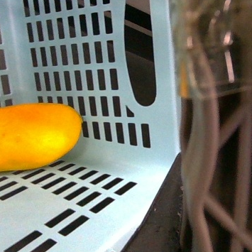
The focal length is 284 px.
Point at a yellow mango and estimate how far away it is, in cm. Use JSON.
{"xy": [11, 138], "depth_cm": 26.2}
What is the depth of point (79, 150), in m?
0.312
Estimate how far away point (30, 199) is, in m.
0.237
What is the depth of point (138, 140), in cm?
28.7
